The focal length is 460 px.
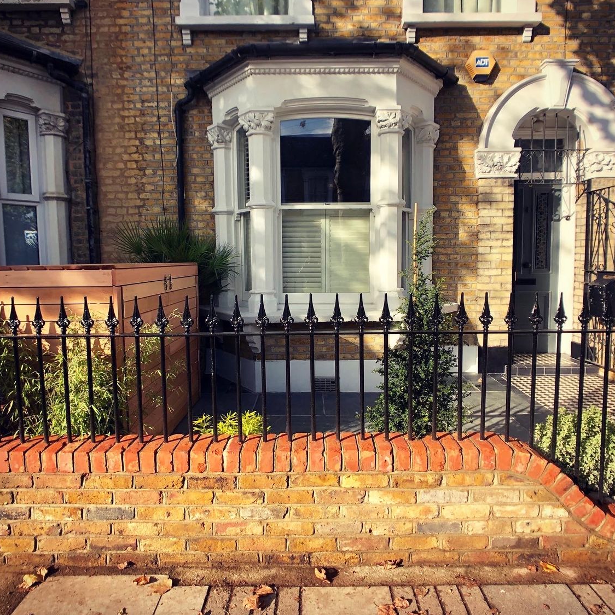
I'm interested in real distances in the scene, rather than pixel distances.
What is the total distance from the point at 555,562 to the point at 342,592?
1158 millimetres

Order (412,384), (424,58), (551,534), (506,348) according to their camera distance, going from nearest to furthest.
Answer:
(551,534)
(412,384)
(424,58)
(506,348)

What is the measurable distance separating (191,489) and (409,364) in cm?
135

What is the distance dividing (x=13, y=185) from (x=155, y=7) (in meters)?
2.90

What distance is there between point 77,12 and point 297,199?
3.82 m

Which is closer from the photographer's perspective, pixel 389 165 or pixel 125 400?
pixel 125 400

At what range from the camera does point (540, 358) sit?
259 inches

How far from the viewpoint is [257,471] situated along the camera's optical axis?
2.45 m

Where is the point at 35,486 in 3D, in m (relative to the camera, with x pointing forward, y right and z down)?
(2.49, -1.44, 0.95)

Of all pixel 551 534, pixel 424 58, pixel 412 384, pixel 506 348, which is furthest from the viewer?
pixel 506 348

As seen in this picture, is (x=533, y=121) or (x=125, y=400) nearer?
(x=125, y=400)

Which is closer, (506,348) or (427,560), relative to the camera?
(427,560)

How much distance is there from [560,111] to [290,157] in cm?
378

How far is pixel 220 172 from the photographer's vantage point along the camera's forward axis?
602 cm

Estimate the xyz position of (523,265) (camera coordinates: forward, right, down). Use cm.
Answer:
(678, 317, -63)

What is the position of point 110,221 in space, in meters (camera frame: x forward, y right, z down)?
(6.28, -2.65, -1.15)

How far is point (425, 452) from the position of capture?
246 centimetres

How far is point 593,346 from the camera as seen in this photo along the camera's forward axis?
246 inches

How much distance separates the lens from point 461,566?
97.0 inches

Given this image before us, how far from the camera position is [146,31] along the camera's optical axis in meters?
6.00

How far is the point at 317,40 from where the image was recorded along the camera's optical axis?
5.18m

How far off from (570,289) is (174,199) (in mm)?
5722

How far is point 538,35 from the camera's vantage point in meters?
5.95
